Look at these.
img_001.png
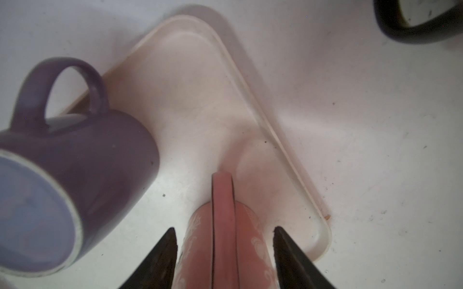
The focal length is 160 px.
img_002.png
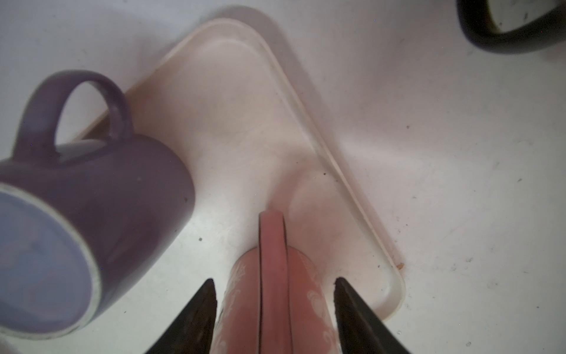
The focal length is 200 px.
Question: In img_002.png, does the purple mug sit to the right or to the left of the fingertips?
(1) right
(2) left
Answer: (2) left

